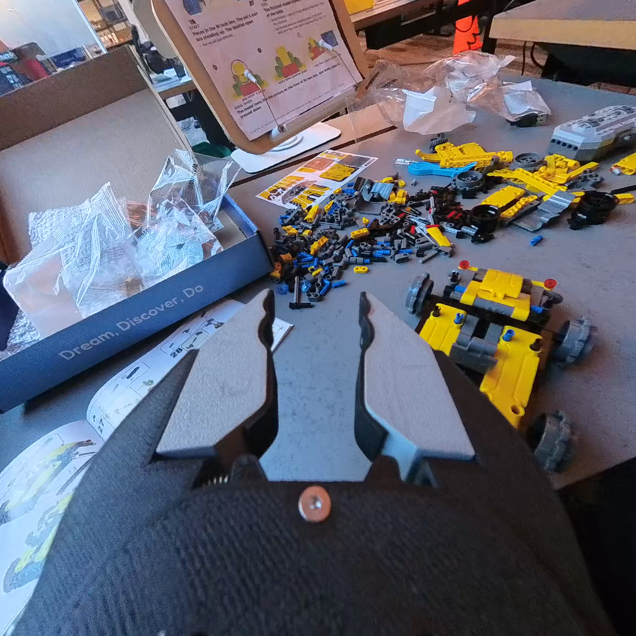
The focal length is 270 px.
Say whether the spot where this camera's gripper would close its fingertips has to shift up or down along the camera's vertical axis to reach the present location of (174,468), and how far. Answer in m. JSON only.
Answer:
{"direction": "down", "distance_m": 0.048}

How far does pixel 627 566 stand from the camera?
0.23m

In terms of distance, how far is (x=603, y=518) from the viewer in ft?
0.75

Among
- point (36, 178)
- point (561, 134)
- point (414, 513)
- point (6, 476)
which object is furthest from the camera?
point (36, 178)

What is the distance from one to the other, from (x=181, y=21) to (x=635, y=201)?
607 millimetres

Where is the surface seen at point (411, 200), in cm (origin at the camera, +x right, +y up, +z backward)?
(13.0, 16.2, -36.9)

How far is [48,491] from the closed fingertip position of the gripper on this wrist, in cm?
25.6

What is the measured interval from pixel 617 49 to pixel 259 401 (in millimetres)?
771

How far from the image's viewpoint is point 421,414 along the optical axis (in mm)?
71

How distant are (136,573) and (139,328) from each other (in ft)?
0.98

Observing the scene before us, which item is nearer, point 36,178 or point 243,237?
point 243,237

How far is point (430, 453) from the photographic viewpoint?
2.44 inches

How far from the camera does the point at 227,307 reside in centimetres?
31.7

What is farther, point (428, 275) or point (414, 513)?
point (428, 275)

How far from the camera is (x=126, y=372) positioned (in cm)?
27.3

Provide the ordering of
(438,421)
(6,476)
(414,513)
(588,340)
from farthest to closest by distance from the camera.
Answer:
1. (6,476)
2. (588,340)
3. (438,421)
4. (414,513)

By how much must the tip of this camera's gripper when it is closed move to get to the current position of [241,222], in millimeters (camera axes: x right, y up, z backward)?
(-101, 112, -200)

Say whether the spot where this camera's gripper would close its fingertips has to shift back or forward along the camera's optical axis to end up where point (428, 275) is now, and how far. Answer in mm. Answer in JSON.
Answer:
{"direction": "forward", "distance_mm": 89}

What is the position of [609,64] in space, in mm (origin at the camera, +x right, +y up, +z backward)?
(499, 434, -456)

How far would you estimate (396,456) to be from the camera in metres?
0.07

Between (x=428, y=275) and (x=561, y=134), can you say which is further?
(x=561, y=134)

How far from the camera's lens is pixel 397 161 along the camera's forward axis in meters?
0.44

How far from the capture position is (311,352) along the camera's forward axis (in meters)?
0.26

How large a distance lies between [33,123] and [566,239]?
78.2cm

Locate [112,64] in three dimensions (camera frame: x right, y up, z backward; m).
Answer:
(-0.336, 0.414, -0.436)

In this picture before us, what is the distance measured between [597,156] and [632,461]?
0.36m

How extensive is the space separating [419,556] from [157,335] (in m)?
0.34
